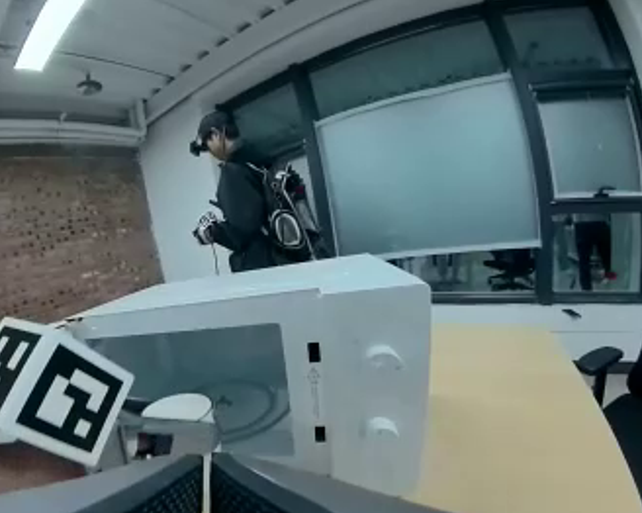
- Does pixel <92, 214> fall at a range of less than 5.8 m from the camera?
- yes
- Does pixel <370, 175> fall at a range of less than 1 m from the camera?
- no
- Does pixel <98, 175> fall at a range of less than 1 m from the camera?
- no
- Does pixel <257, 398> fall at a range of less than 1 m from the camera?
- yes
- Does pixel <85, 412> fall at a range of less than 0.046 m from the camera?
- no
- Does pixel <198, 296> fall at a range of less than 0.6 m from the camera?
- yes
